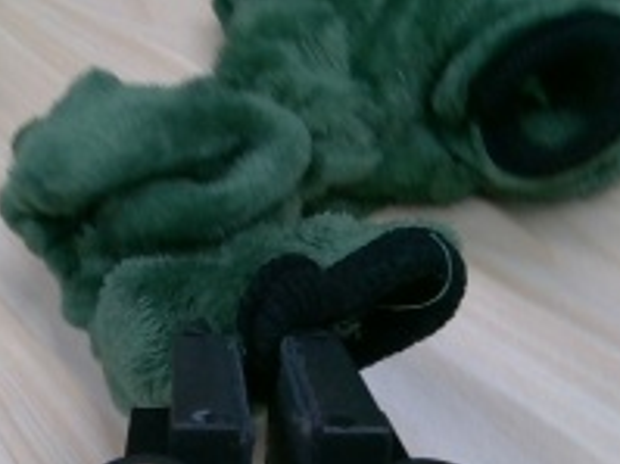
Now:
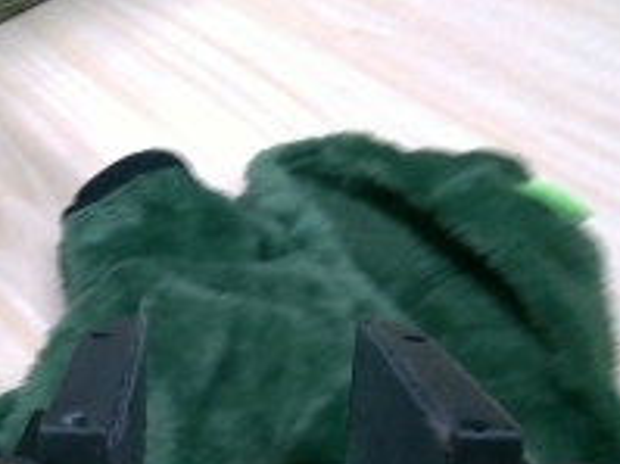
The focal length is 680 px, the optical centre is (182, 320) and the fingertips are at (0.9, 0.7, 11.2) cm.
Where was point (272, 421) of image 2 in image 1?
[434, 21]
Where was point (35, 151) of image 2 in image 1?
out of view
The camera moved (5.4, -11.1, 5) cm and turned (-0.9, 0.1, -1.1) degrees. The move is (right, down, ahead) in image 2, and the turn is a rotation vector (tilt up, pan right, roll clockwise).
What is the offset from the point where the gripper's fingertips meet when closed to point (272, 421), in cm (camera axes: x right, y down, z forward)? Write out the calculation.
Same point in image 1: (434, 21)
Lens distortion: small
Corrected for the turn = (434, 21) rotated by (0.9, -0.1, 1.1) degrees = (440, 13)
Parallax in y = 13 - 421 = -408 px
Pixels from centre = 13 - 320 = -307 px
Depth = (focal length * move down - pixels from centre * move ahead) / parallax = (680 * (-11.1) - (-307) * 5) / (-408) = (-7548 - (-1535)) / (-408) = -6013 / (-408) = 14.7 cm
Right of the camera = (x - centre x) * depth / focal length = (272 - 182) * 14.7 / 680 = 1.9 cm
Down from the camera = (y - centre y) * depth / focal length = (421 - 320) * 14.7 / 680 = 2.2 cm
From the fingertips = (right, down, depth) - fingertips = (1.9, 2.2, 14.7) - (0.9, 0.7, 11.2) = (1.0, 1.5, 3.5) cm
Is that point where the fingertips would close? no
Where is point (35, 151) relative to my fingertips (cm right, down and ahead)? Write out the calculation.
Same point in image 1: out of view, so can't triangulate
Depth: about 27.8 cm
Right of the camera = (x - centre x) * depth / focal length = (35 - 182) * 27.8 / 680 = -6.0 cm
Down from the camera = (y - centre y) * depth / focal length = (151 - 320) * 27.8 / 680 = -6.9 cm
From the fingertips = (right, down, depth) - fingertips = (-6.0, -6.9, 27.8) - (0.9, 0.7, 11.2) = (-6.9, -7.6, 16.6) cm
Is that point where the fingertips would close? no
